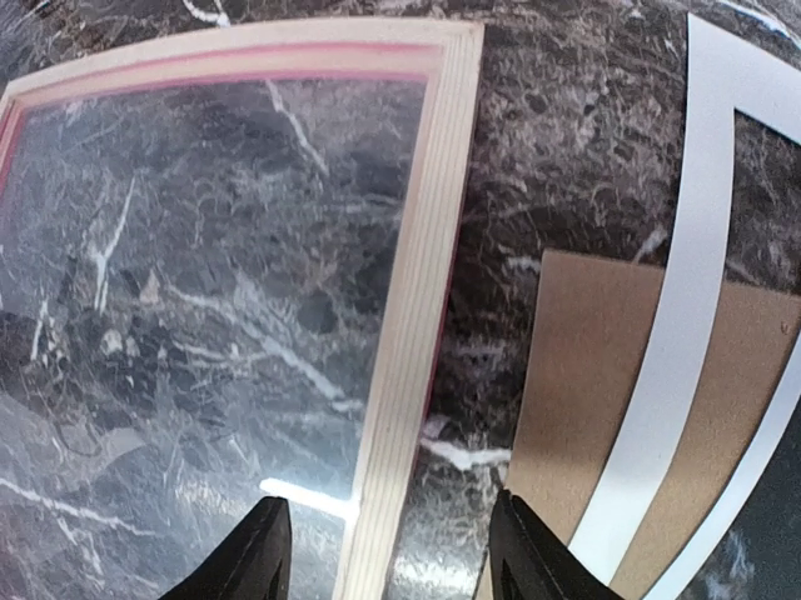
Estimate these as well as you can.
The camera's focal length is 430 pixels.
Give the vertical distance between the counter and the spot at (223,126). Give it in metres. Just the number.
0.000
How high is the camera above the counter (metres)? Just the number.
0.153
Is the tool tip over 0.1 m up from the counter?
no
